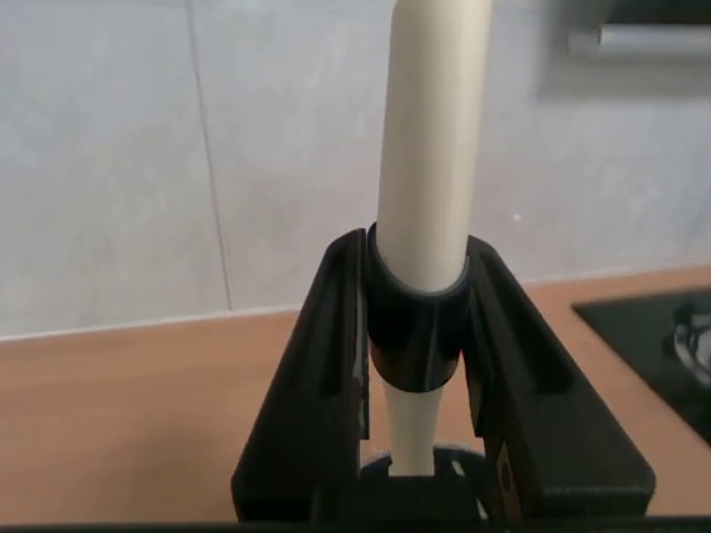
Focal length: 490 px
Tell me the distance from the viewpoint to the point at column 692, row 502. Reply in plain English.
It's 42.0 cm away.

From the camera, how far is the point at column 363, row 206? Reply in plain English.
It's roughly 62.6 cm from the lens.

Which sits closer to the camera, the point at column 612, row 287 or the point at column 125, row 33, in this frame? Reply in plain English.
That's the point at column 125, row 33.

